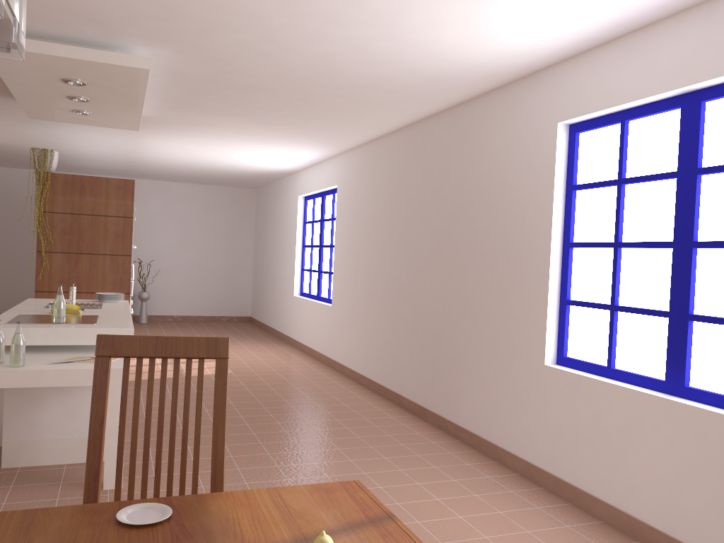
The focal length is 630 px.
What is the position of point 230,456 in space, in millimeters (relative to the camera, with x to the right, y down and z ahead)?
(-828, 1167, 3956)

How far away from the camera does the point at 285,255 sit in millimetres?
9536

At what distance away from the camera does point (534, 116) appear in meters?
3.90

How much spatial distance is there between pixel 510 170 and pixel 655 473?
6.70ft

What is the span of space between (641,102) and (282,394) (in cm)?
393

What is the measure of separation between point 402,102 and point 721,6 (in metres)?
2.44

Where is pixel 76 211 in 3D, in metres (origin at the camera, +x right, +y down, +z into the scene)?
(-2.91, -0.62, 6.39)

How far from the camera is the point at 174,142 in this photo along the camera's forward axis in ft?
23.3

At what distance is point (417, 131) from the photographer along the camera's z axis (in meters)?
5.45

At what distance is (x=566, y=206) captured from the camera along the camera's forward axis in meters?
3.72

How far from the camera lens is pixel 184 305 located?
11.4 m

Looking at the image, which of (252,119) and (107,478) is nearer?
(107,478)

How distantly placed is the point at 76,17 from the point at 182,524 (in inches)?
119

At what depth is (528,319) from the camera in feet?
12.7

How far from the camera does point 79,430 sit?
3.69 m

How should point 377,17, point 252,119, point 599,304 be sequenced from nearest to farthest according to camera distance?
point 377,17, point 599,304, point 252,119

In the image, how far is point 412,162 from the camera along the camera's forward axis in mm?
5517

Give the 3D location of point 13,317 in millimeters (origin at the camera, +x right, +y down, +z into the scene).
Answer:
(-2261, 296, 4064)

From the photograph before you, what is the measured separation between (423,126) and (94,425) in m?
4.29

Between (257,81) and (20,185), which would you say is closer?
(257,81)

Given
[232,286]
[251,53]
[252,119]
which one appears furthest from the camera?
[232,286]

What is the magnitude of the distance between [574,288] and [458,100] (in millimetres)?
1726

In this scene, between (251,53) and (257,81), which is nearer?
(251,53)
